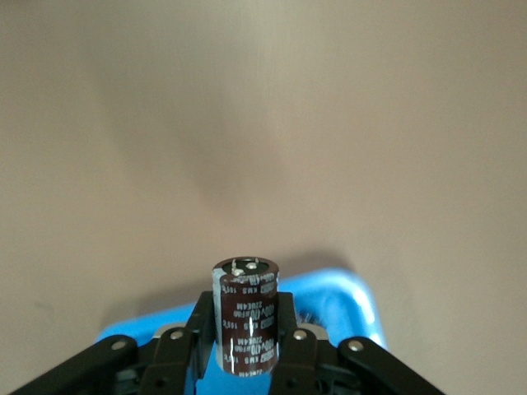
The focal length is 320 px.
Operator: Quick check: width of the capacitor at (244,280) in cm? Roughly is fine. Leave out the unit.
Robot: 3
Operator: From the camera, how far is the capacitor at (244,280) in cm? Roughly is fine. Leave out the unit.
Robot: 13
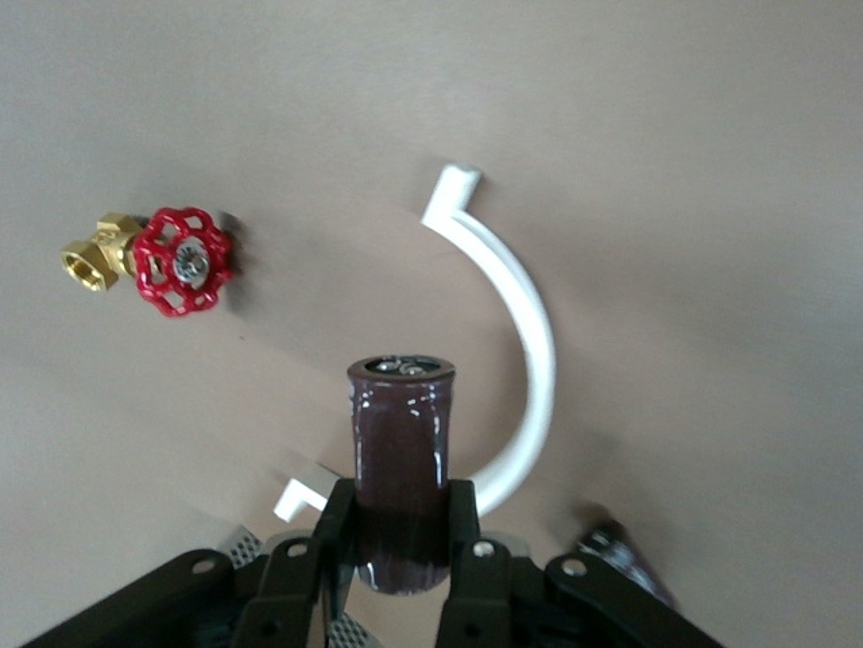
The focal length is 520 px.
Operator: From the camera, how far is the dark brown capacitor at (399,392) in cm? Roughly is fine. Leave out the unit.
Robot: 14
